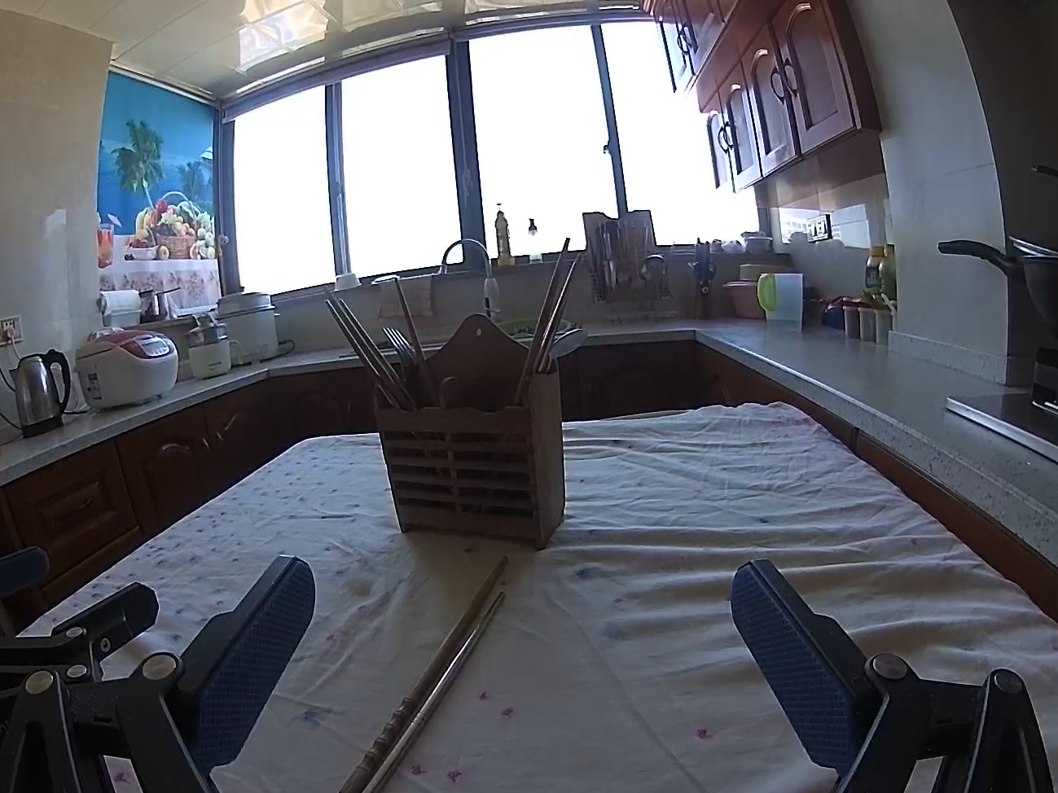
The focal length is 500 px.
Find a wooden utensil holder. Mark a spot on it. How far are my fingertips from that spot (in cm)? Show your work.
Where the fingertips would meet: pixel (523, 553), depth ≈ 12.9 cm
Wooden utensil holder: pixel (461, 467), depth ≈ 40.1 cm
Ahead = object depth − fingertip depth = 40.1 − 12.9 = 27.2 cm
Right of the fingertips ≈ -4.8 cm
Down from the fingertips ≈ 0.6 cm
Distance = √(ahead² + right² + down²) = √(27.2² + (-4.8)² + 0.6²) = 27.6 cm
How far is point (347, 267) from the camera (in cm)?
221.8
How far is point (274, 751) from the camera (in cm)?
18.8
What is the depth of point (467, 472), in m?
0.401
